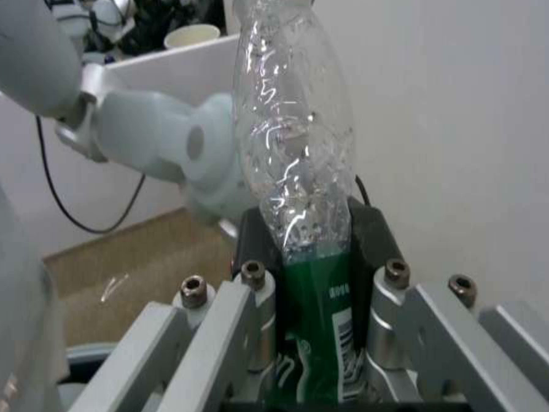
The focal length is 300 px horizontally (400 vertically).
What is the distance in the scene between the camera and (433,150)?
21.92 inches

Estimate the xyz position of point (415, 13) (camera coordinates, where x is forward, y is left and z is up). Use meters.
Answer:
(0.519, -0.248, 0.254)

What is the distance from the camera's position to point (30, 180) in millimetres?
843

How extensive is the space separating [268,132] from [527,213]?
48.3 centimetres

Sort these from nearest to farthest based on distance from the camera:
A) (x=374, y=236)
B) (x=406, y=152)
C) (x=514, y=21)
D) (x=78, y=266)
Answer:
(x=374, y=236) → (x=514, y=21) → (x=406, y=152) → (x=78, y=266)

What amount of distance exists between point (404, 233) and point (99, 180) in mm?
860

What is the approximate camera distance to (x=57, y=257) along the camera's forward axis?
95.1cm

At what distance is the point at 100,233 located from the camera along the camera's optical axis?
0.95m

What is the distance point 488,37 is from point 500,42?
1.8cm

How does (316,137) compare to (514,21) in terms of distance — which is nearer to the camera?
(316,137)

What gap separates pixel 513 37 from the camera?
15.17 inches

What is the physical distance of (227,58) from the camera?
87.7cm

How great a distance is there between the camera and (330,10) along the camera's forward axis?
757 millimetres

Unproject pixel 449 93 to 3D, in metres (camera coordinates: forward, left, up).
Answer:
(0.494, -0.294, 0.142)

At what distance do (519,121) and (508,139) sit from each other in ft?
0.08

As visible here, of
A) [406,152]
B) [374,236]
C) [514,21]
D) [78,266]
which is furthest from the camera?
[78,266]

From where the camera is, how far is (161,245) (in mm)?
955

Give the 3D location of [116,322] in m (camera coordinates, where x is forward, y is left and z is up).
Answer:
(0.808, 0.426, -0.235)

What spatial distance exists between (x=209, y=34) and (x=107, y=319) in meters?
0.96

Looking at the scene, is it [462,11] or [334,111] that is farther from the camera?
[462,11]

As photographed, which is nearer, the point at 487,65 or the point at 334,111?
the point at 334,111

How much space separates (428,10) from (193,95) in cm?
63.3

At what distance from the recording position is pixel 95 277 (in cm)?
89.9
